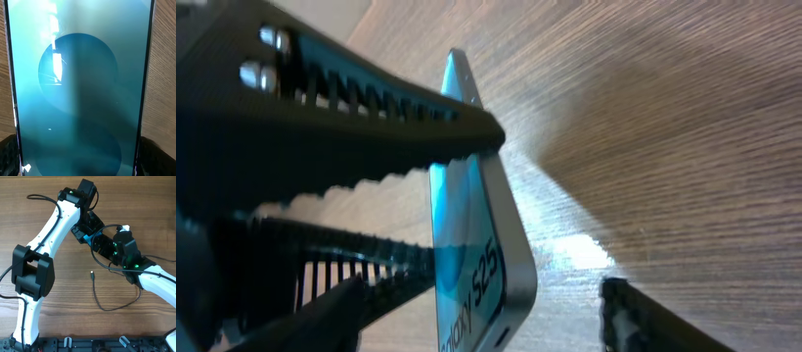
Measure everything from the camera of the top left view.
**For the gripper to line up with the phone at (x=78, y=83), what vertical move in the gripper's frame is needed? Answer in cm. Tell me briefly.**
That's 3.8 cm up, gripper frame.

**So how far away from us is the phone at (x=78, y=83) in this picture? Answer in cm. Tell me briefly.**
8.2 cm or so.

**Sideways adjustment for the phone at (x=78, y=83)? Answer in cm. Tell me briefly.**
Estimate: 0.1 cm to the right.

